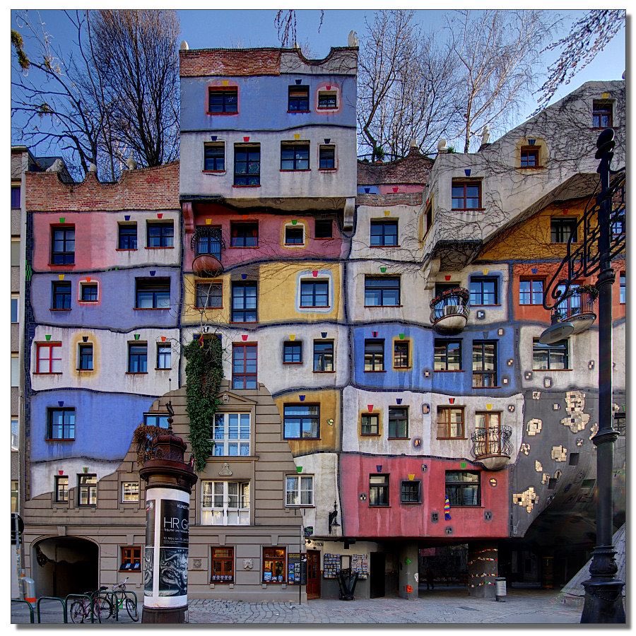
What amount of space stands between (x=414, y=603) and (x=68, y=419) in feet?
27.0

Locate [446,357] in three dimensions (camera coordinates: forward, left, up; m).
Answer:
(13.11, -2.80, -0.87)

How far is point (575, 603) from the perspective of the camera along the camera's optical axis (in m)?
10.0

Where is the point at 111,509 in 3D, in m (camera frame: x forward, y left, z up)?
(12.52, 4.31, -3.99)

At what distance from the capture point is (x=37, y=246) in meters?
13.1

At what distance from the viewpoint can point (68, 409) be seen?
1279 cm

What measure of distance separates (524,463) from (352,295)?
514 cm

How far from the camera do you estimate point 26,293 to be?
1294cm

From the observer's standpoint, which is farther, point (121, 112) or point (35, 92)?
point (121, 112)

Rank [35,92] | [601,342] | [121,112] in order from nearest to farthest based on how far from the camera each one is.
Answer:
1. [601,342]
2. [35,92]
3. [121,112]

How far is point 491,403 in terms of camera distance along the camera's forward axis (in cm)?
1288

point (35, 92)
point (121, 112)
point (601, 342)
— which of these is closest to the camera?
point (601, 342)

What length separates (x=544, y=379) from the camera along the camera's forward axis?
42.1 feet

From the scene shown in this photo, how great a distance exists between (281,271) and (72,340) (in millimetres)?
4707

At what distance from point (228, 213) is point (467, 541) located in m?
9.03

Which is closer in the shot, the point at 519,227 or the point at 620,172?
the point at 620,172

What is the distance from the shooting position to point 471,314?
516 inches

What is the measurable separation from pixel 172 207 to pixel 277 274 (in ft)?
9.25

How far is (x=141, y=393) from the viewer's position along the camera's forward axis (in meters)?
12.8

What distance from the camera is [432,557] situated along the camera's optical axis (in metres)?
18.4

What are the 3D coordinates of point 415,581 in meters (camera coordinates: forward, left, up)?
(13.45, -2.19, -5.90)

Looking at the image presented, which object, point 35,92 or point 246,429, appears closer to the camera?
point 35,92

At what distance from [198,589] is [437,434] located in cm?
584
